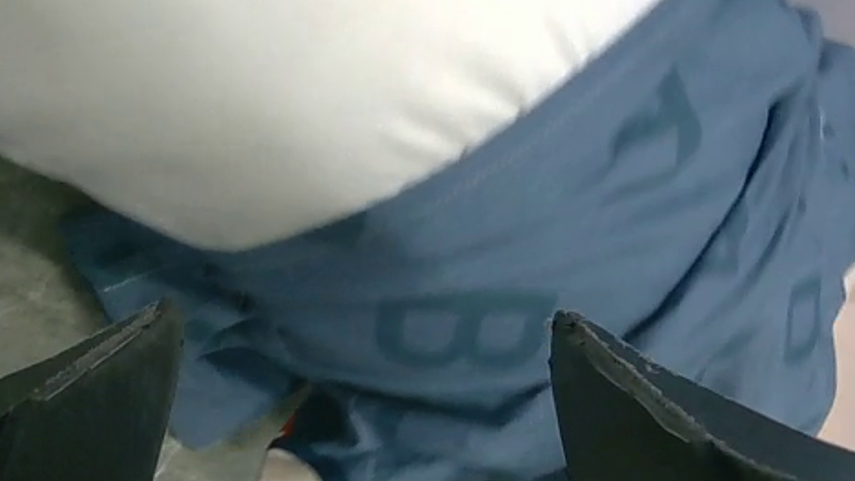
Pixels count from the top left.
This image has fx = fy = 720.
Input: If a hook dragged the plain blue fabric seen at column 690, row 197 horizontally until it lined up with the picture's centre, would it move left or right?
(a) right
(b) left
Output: b
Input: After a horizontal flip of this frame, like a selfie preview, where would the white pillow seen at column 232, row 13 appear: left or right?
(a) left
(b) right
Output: b
